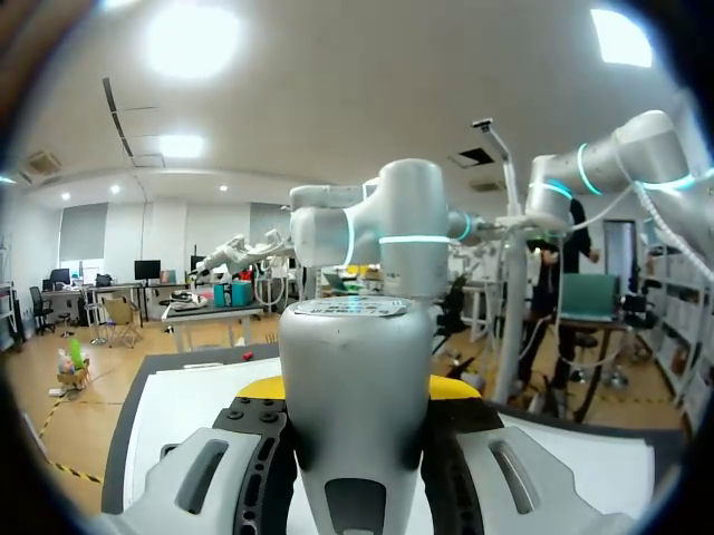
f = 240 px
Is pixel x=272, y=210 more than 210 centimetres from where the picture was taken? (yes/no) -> Yes.
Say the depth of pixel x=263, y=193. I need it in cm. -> 432.5 centimetres.
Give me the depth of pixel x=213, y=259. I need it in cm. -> 140.9 centimetres.
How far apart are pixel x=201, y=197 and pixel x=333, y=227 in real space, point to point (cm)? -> 504.0 centimetres.
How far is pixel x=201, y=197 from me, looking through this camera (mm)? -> 3860 millimetres.
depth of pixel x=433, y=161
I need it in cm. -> 319.5 centimetres.
